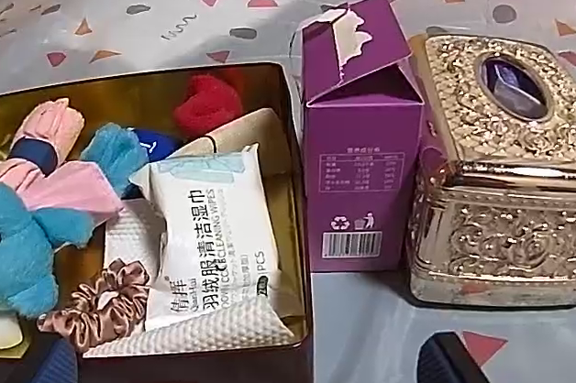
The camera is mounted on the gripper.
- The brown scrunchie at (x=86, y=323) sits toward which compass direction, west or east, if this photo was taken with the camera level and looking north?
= west
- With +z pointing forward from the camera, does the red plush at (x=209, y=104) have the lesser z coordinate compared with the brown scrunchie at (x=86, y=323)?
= no
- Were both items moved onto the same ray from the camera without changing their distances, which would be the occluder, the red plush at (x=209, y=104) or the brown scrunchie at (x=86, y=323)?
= the brown scrunchie
